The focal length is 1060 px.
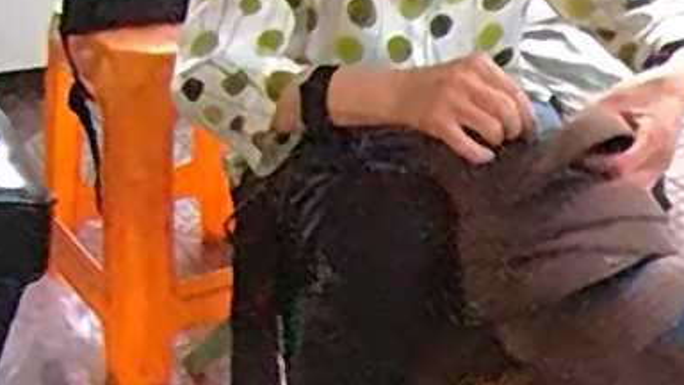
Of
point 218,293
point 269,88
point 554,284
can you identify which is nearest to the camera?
point 554,284

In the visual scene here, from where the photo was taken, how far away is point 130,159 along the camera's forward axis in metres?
1.42

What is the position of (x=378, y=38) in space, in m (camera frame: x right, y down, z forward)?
(0.036, -0.156, 1.100)

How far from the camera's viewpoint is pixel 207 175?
1.80 metres

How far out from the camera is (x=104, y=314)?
59.78 inches

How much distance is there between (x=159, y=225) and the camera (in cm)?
145.4

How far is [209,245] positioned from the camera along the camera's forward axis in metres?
1.83

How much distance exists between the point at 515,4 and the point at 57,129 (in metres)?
0.75

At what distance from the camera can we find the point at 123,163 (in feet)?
4.66

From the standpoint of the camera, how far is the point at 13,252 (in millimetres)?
1175

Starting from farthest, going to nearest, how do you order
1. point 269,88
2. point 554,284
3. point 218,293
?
point 218,293 → point 269,88 → point 554,284

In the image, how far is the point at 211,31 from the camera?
101.7 cm

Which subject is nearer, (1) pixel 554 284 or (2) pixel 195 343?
(1) pixel 554 284

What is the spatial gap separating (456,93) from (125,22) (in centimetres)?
64.6

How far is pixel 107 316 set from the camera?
151.8cm

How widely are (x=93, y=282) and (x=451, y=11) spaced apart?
67.1cm

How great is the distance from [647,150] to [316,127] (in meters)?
0.30

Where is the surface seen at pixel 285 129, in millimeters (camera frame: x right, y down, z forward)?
(-53, -59, 1004)

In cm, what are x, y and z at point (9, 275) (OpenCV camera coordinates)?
(-37.7, 9.3, 118.5)

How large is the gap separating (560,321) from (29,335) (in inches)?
32.54

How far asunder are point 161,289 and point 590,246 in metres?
0.78

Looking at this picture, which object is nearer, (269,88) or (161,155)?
(269,88)
